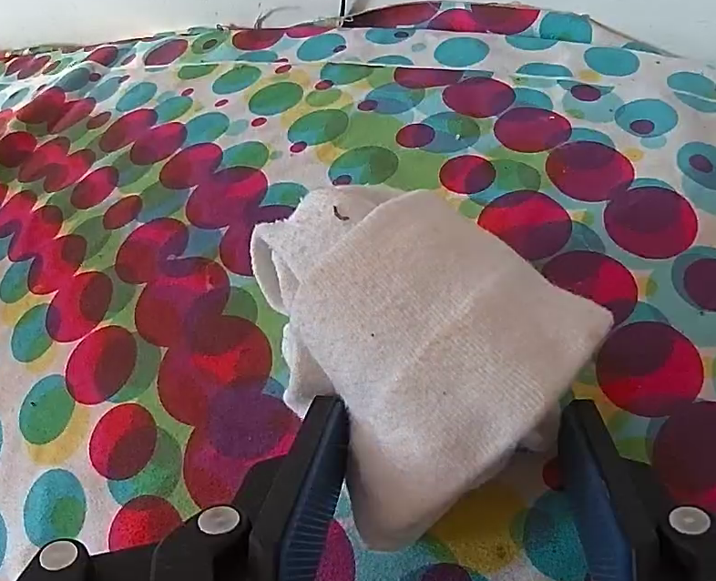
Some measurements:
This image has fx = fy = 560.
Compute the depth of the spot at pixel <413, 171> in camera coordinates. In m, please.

Approximately 0.187 metres.

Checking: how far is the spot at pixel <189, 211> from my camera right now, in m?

0.199 metres.

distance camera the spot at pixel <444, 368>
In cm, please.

Roughly 9.6 centimetres.

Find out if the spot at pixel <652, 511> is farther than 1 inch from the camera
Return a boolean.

True

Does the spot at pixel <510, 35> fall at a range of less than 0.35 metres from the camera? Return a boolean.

True

